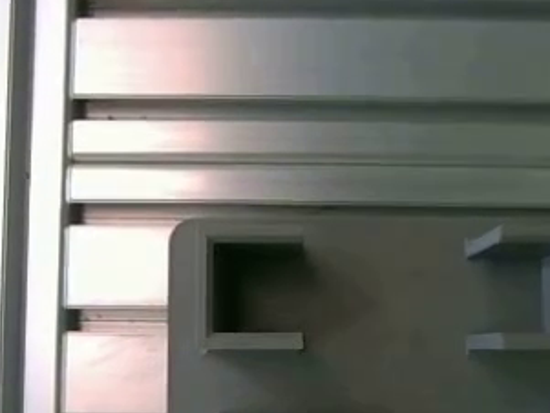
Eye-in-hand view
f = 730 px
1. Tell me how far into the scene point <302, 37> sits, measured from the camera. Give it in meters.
0.286
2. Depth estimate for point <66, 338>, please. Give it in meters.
0.265
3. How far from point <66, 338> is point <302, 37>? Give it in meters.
0.144
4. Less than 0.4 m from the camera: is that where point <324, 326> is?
Yes.
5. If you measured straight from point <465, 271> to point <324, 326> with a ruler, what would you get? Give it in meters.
0.055
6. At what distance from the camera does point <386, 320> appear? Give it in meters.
0.259
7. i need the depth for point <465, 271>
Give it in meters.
0.263
